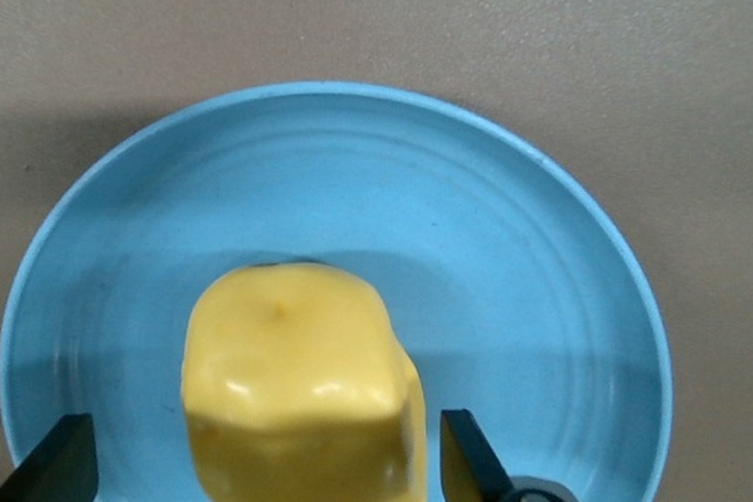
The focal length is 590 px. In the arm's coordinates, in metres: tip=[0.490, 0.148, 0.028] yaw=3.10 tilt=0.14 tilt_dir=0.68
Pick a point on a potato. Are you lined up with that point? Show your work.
Potato: at (301, 423)
Going straight down, the gripper lands at: (270, 437)
Error right in the image: about 0.010 m
Error up in the image: about 0.016 m
Image right, in the arm's axes = (cos(yaw), sin(yaw)) = (cos(3.10), sin(3.10)) = (-0.999, 0.042)
Image up, in the arm's axes = (-sin(yaw), cos(yaw)) = (-0.042, -0.999)
Move = error right * image right + error up * image up = 0.010 * (-0.999, 0.042) + 0.016 * (-0.042, -0.999) = (-0.011, -0.016) m
Target = tip + move = (0.490, 0.148) + (-0.011, -0.016) = (0.479, 0.132) m
Length of the move = sqrt((-0.011)^2 + (-0.016)^2) = 0.019 m
Lined up (within 0.02 m)? 0.019 < 0.02, so yes
